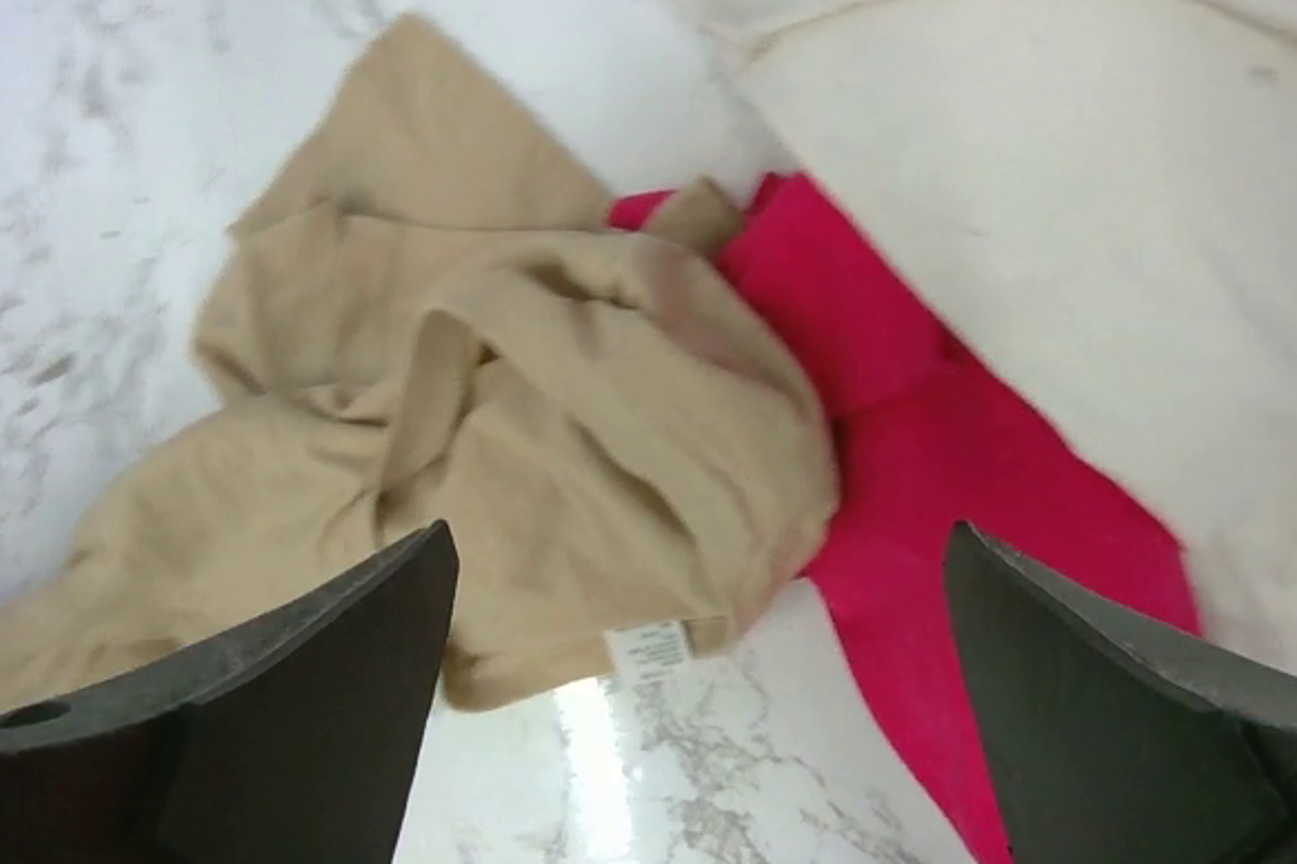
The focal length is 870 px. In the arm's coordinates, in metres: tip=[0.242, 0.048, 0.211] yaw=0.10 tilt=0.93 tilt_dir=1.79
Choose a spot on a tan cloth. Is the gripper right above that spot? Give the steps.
Tan cloth: at (431, 343)
Going straight down, the gripper lands at: (762, 516)
Error right in the picture ≈ -0.113 m
Error up in the picture ≈ 0.059 m
Picture right, in the arm's axes = (cos(yaw), sin(yaw)) = (cos(0.10), sin(0.10)) = (0.995, 0.100)
Picture up, in the arm's axes = (-sin(yaw), cos(yaw)) = (-0.100, 0.995)
Move = error right · picture right + error up · picture up = -0.113 · (0.995, 0.100) + 0.059 · (-0.100, 0.995) = (-0.118, 0.047) m
Goal = tip + move = (0.242, 0.048) + (-0.118, 0.047) = (0.124, 0.095) m
Length of the move = √((-0.118)² + 0.047²) = 0.127 m
Lined up (within 0.02 m)? 0.127 ≥ 0.02, so no
